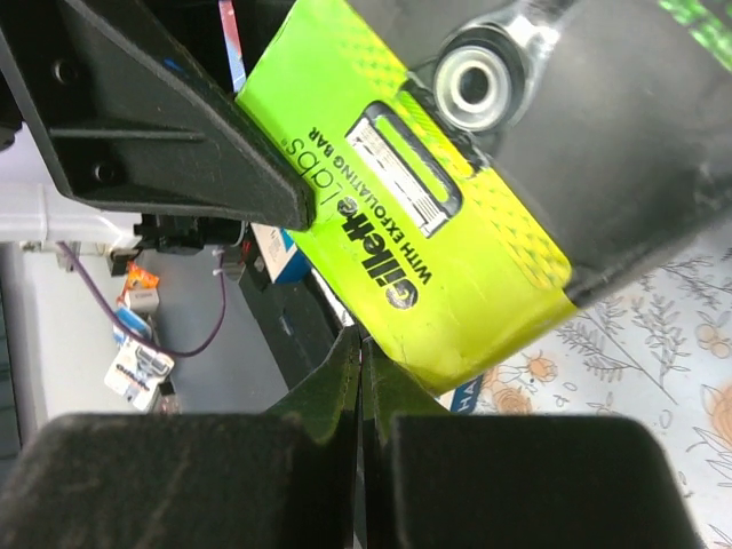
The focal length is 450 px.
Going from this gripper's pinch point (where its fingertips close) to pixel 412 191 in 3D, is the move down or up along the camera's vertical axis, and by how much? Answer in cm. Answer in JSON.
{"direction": "up", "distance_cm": 4.0}

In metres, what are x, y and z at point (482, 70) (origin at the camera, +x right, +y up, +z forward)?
(0.023, 0.042, 0.090)

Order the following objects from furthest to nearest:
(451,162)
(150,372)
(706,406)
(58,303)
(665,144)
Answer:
(58,303) → (150,372) → (706,406) → (451,162) → (665,144)

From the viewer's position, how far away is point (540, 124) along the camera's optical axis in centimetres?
8.6

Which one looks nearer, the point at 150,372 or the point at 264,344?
the point at 264,344

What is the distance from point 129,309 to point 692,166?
96.6cm

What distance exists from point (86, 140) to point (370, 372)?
0.368 feet

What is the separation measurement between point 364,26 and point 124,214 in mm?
465

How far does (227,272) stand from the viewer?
2.137 ft

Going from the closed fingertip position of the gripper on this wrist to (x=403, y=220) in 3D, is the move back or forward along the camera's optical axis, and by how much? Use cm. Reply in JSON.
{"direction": "back", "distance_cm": 4.0}

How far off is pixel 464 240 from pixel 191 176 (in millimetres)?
83

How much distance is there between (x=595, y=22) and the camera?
7.7 centimetres

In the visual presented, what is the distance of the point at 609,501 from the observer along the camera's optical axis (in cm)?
3.0

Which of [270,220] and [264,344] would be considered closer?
[270,220]

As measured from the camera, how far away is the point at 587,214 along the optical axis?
8.6 cm

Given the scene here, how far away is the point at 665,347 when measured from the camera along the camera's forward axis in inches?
9.90

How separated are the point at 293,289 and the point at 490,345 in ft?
1.47

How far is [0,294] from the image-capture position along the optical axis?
7.582ft

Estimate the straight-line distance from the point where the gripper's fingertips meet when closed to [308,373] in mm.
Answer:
387

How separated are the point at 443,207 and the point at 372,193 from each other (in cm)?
1.9

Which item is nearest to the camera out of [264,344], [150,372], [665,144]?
[665,144]

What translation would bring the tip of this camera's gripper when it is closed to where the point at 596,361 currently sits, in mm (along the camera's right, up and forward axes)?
(146, -33, 131)

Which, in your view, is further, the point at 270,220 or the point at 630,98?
the point at 270,220

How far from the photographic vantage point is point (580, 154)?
0.08 meters

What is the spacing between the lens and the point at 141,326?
868 mm

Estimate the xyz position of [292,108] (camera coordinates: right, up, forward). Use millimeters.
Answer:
(-19, 45, 117)

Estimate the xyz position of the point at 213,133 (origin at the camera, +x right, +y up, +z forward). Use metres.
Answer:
(-0.040, 0.039, 0.118)
